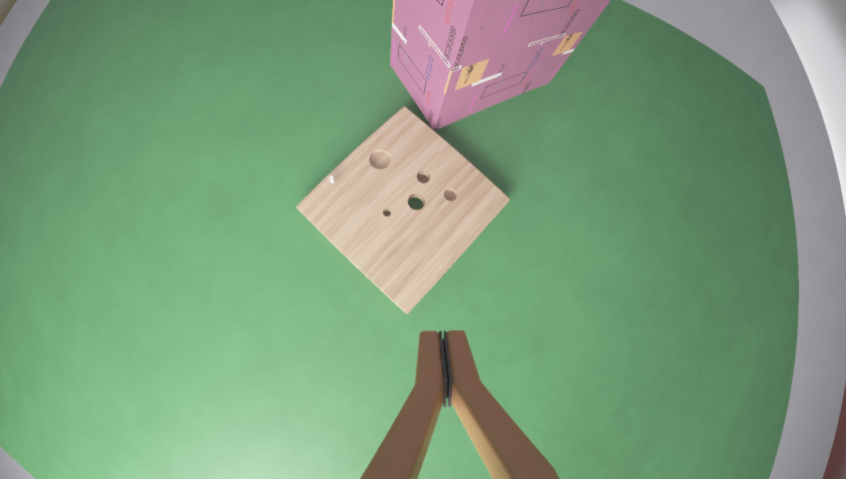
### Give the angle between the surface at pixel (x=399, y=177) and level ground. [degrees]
About 0°

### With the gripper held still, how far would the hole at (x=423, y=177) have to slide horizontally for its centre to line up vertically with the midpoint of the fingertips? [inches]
About 5.5 in

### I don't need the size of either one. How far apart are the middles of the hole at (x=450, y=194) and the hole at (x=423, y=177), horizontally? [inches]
About 1.3 in

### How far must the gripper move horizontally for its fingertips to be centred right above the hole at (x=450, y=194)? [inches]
About 5.0 in

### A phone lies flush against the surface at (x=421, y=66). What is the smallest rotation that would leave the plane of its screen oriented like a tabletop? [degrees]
About 90°

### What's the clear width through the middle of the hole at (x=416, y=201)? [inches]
About 0.7 in

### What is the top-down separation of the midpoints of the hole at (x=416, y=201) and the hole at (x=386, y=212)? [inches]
About 1.2 in

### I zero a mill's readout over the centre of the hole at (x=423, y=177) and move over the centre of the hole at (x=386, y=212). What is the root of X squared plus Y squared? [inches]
About 2.1 in

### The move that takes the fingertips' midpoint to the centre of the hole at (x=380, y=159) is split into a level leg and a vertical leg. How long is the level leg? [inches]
About 6.3 in

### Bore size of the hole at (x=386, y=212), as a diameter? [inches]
About 0.3 in

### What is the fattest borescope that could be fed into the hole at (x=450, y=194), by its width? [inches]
About 0.5 in

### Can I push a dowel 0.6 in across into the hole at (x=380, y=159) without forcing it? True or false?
True

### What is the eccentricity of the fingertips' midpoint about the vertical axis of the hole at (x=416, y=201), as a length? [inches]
About 4.5 in

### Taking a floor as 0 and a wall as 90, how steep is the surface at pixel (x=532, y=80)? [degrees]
About 90°

